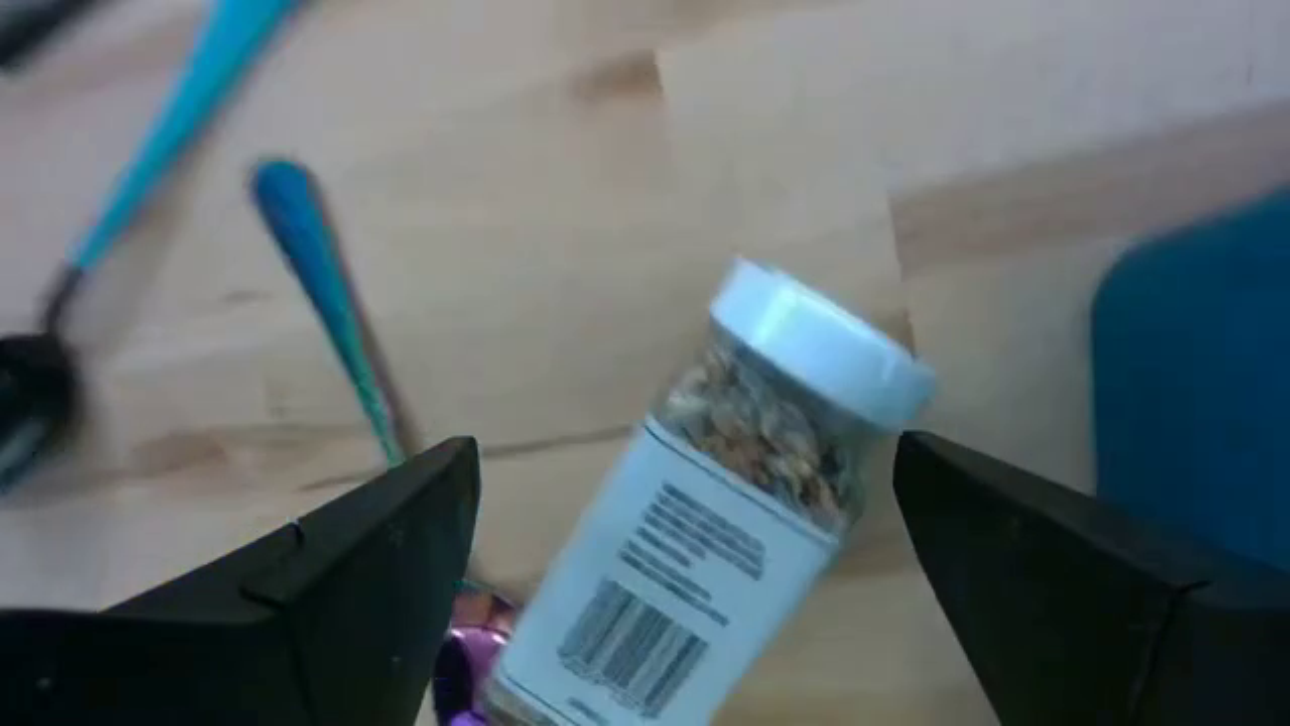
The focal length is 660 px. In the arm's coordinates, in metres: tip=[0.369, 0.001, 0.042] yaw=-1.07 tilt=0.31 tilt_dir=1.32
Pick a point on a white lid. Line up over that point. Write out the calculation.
White lid: pixel (803, 333)
Going straight down, the gripper lands at: (711, 457)
Error right in the image ≈ 0.015 m
Error up in the image ≈ 0.023 m
Image right, in the arm's axes = (cos(yaw), sin(yaw)) = (cos(-1.07), sin(-1.07)) = (0.480, -0.877)
Image up, in the arm's axes = (-sin(yaw), cos(yaw)) = (0.877, 0.480)
Move = error right * image right + error up * image up = 0.015 * (0.480, -0.877) + 0.023 * (0.877, 0.480) = (0.027, -0.002) m
New position = tip + move = (0.369, 0.001) + (0.027, -0.002) = (0.396, -0.001) m
Length of the move = sqrt(0.027^2 + (-0.002)^2) = 0.027 m
Lined up before moving (within 0.02 m)? 0.027 >= 0.02, so no
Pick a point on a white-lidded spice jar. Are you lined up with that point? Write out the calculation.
White-lidded spice jar: pixel (728, 505)
Going straight down, the gripper lands at: (711, 457)
Error right in the image ≈ 0.004 m
Error up in the image ≈ -0.008 m
Image right, in the arm's axes = (cos(yaw), sin(yaw)) = (cos(-1.07), sin(-1.07)) = (0.480, -0.877)
Image up, in the arm's axes = (-sin(yaw), cos(yaw)) = (0.877, 0.480)
Move = error right * image right + error up * image up = 0.004 * (0.480, -0.877) + (-0.008) * (0.877, 0.480) = (-0.005, -0.007) m
New position = tip + move = (0.369, 0.001) + (-0.005, -0.007) = (0.364, -0.006) m
Length of the move = sqrt((-0.005)^2 + (-0.007)^2) = 0.009 m
Lined up (within 0.02 m)? 0.009 < 0.02, so yes
